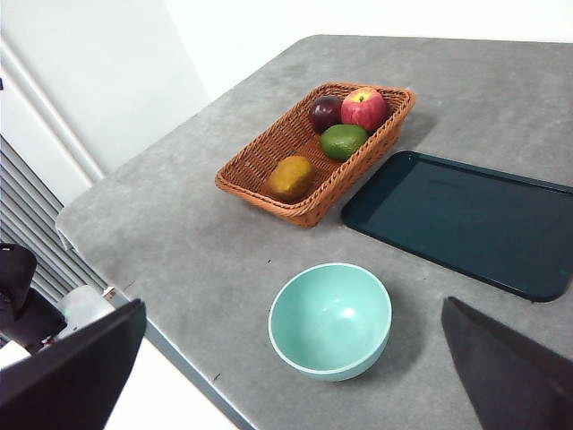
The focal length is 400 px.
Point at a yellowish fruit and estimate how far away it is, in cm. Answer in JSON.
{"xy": [291, 178], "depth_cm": 56.1}
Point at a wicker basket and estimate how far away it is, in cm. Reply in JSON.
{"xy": [260, 173], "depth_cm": 64.8}
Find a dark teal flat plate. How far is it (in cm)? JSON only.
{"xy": [465, 220], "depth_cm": 48.4}
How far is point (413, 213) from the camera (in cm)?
51.6
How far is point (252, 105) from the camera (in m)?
0.878
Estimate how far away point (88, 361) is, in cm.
9.4
